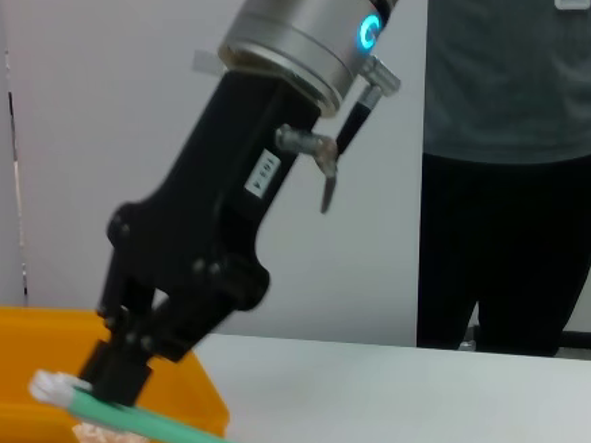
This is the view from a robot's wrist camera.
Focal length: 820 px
Prompt: How much farther from the viewer is the surface at (568, 345) than the surface at (309, 336) (centimetres)? Digits only.
Response: 197.7

Prompt: Let me know the depth of the surface at (425, 438). (Unit: centimetres) Digits only.
Response: 59.0

Prompt: In this picture, how far from the camera is the surface at (42, 245) (centimetres)? Digits only.
Response: 83.7

Prompt: What's the depth to the surface at (275, 386) (centimetres)? Digits only.
Response: 67.6

Prompt: What depth would a depth sensor at the camera report for the surface at (296, 242) (centimetres)? Digits only.
Response: 80.3

Prompt: In the actual world, the surface at (42, 245) is how far from the surface at (384, 409) (centimetres)? Digits only.
Response: 40.2

Prompt: Work out how far the surface at (384, 409) is from the camera's viewpoint. (Unit: centimetres) Digits only.
Response: 63.5

